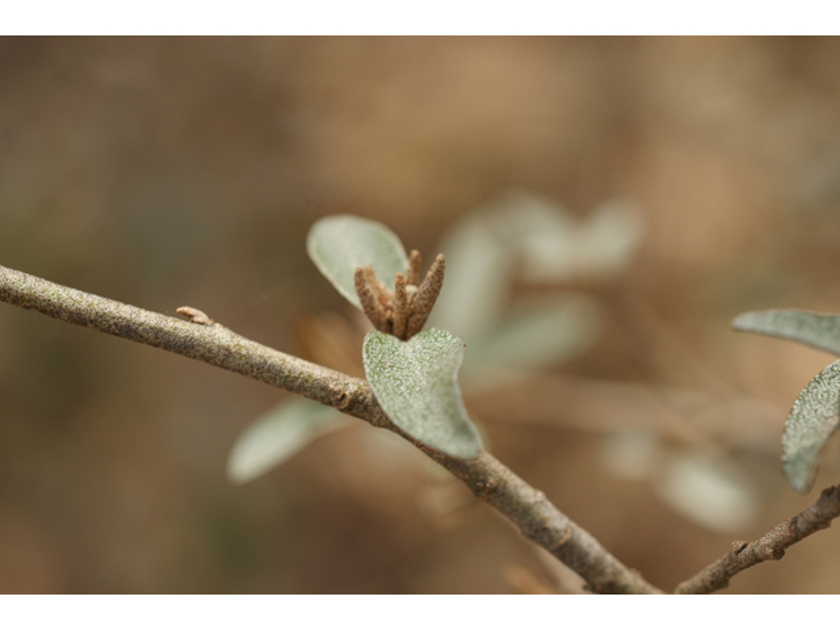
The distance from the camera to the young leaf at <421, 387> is 8.6 cm.
